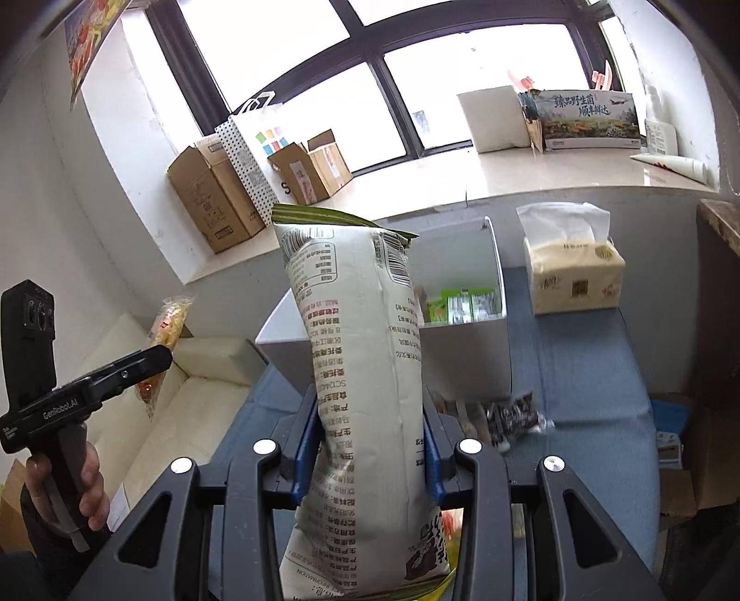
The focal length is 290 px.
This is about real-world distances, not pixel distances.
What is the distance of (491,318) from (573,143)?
0.63 meters

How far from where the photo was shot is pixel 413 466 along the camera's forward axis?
0.08 metres

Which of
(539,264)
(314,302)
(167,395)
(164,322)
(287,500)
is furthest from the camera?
(167,395)

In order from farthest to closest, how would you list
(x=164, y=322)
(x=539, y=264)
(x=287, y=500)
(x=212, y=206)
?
(x=212, y=206) > (x=539, y=264) > (x=164, y=322) > (x=287, y=500)

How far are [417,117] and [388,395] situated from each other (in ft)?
3.29

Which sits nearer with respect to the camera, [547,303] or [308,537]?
[308,537]

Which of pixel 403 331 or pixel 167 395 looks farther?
pixel 167 395

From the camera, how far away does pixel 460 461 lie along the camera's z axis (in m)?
0.07

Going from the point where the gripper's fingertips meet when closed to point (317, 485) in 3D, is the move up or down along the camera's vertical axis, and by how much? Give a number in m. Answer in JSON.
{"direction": "down", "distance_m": 0.017}

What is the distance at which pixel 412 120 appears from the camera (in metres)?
0.77

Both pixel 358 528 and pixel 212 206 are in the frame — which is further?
pixel 212 206

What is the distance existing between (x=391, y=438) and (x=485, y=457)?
0.095 ft

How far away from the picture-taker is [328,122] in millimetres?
871

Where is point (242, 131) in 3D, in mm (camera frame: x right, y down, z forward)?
(-370, -572, 662)

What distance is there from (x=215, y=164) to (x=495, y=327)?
2.948 feet

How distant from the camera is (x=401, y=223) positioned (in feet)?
1.52

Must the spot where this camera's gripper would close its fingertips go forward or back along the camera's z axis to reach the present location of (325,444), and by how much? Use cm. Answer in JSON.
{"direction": "back", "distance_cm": 4.2}

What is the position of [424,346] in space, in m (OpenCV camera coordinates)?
(0.055, 0.024, 0.254)

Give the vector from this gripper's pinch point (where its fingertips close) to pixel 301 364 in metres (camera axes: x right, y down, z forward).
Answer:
(-0.077, 0.016, 0.206)

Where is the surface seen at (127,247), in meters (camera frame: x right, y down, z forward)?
(-0.933, -0.289, 0.806)

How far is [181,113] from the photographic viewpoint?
78.0cm

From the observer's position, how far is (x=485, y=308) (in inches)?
13.80

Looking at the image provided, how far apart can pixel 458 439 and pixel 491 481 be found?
0.070ft

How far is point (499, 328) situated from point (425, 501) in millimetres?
172

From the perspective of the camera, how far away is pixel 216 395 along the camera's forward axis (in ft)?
3.13

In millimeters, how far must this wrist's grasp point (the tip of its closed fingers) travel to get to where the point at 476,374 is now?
171

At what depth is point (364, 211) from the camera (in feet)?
1.80
